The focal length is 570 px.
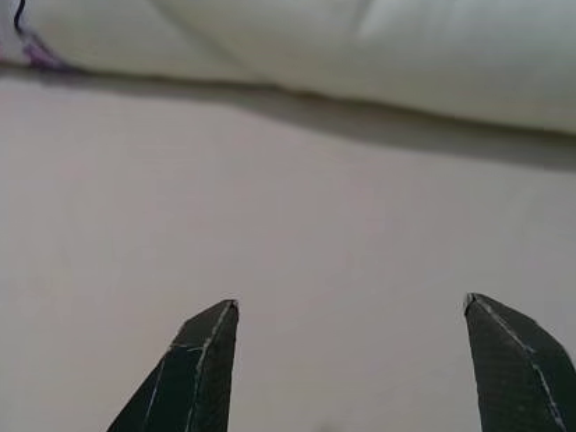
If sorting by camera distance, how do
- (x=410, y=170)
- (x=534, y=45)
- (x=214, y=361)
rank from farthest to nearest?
(x=410, y=170), (x=534, y=45), (x=214, y=361)

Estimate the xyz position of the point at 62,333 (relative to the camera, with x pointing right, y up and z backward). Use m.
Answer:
(-0.080, -0.042, -0.199)

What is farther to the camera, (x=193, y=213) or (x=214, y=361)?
(x=193, y=213)

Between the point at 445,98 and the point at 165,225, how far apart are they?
0.375ft

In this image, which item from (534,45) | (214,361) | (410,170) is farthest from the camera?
(410,170)

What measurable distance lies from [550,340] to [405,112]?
0.526 feet

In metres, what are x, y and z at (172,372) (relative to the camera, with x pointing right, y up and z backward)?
(-0.017, -0.023, -0.081)

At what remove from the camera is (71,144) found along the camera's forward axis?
0.247m

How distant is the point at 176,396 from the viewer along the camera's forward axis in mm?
77

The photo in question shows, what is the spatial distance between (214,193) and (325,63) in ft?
0.213

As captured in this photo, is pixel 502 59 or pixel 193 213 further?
pixel 193 213

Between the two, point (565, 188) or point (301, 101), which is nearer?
point (565, 188)

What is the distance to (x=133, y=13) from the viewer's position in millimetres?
231

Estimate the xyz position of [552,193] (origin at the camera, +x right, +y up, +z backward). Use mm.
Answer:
(94, 8, -203)

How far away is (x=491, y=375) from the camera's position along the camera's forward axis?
0.095m

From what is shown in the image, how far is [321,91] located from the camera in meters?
0.233

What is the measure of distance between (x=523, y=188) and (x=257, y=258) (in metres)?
0.099

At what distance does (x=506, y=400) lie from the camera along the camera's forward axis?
87 millimetres

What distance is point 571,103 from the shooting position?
0.624ft

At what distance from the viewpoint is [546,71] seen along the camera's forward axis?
18.5 centimetres

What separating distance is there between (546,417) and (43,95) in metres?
0.258

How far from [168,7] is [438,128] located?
11.6 cm

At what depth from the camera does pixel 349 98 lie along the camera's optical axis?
0.231 metres
